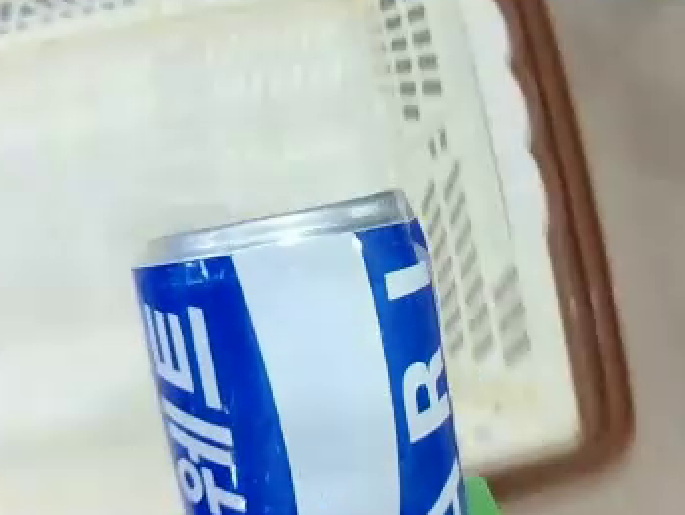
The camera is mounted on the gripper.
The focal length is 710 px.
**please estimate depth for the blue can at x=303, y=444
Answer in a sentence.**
The range from the camera to the blue can at x=303, y=444 is 9.9 centimeters.

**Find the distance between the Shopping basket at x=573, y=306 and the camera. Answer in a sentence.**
In camera coordinates, the Shopping basket at x=573, y=306 has a depth of 21.8 centimeters.

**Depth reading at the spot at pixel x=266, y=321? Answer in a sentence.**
The spot at pixel x=266, y=321 lies at roughly 9.9 centimeters from the camera.

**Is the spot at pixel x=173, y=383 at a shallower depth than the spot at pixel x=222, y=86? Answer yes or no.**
Yes.

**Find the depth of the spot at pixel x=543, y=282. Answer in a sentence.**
The z-distance from the camera to the spot at pixel x=543, y=282 is 23.6 centimeters.

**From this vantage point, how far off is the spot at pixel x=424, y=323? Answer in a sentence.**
The range from the camera to the spot at pixel x=424, y=323 is 10.8 centimeters.

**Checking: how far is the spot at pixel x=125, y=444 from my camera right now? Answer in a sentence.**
The z-distance from the camera to the spot at pixel x=125, y=444 is 37.1 centimeters.

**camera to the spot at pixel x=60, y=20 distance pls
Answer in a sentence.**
The camera is separated from the spot at pixel x=60, y=20 by 39.3 centimeters.

